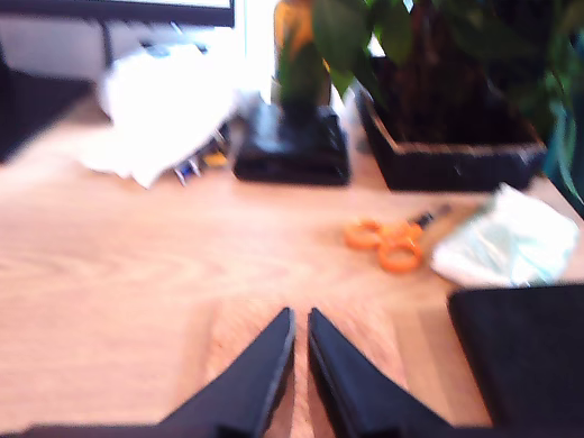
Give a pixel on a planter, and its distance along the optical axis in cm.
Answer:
(454, 158), 39.3 cm

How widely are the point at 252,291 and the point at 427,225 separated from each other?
14.5 cm

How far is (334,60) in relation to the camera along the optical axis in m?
0.374

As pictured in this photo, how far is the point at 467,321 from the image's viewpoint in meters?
0.274

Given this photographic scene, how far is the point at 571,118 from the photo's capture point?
0.455 meters

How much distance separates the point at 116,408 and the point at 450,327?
0.608 ft

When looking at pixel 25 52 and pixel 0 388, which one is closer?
pixel 0 388

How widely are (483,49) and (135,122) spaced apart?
0.279 m

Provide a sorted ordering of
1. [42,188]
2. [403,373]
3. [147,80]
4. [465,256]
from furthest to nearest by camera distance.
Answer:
[147,80]
[42,188]
[465,256]
[403,373]

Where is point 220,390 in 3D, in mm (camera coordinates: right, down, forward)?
(-12, 30, 89)

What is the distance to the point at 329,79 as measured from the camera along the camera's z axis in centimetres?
47.6

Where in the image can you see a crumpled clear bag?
(504, 237)

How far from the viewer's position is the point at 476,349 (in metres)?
0.261

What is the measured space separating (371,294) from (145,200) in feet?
0.612

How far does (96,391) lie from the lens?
252mm

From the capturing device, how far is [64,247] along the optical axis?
340mm

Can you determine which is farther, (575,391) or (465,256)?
(465,256)

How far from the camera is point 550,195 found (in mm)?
421

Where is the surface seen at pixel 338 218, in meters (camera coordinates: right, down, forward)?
(0.035, 0.000, 0.383)
